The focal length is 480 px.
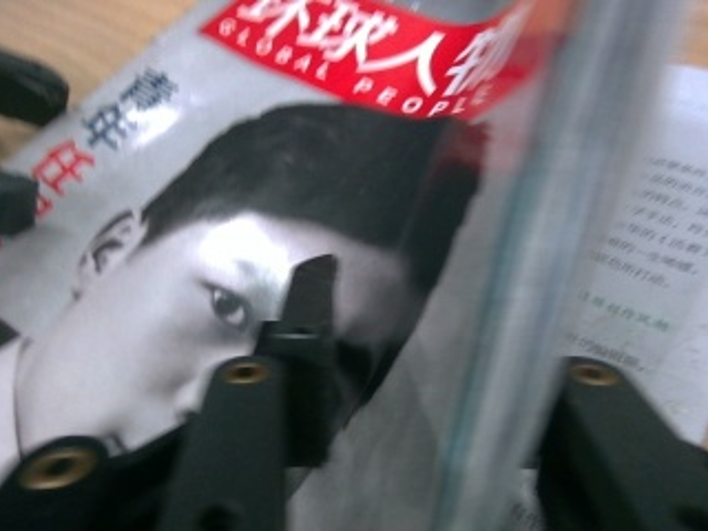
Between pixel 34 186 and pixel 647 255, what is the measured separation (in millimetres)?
172

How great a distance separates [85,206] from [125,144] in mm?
27

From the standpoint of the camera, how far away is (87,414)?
0.312 ft

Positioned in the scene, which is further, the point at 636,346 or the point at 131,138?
the point at 131,138

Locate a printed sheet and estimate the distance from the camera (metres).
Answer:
(702,222), 0.124 metres

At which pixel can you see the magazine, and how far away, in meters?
(248, 200), 0.132 meters

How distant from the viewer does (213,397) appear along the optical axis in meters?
0.064

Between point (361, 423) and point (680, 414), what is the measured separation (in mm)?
71

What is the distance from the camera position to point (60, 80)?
0.564 feet

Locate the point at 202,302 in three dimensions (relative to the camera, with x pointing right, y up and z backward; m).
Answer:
(-0.037, -0.009, -0.117)

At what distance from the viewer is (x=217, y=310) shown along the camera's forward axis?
10.9 cm

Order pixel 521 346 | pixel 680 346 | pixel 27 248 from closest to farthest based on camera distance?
pixel 521 346
pixel 680 346
pixel 27 248

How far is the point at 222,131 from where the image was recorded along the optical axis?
0.164 metres

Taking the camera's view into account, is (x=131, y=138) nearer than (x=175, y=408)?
No

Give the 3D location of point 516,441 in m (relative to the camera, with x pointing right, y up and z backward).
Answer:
(0.026, -0.028, -0.077)

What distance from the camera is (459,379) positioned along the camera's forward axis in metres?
0.084

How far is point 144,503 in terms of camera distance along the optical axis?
6.2 cm

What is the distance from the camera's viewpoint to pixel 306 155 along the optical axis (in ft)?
0.469
